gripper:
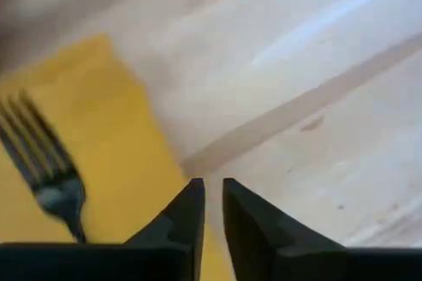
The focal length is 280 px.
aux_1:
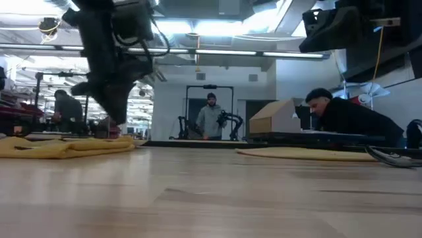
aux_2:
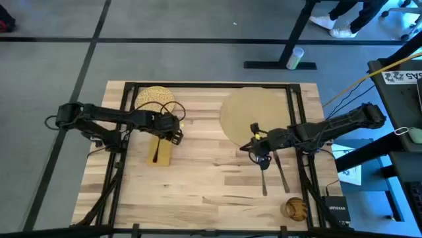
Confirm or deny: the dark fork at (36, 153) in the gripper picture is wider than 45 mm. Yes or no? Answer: no
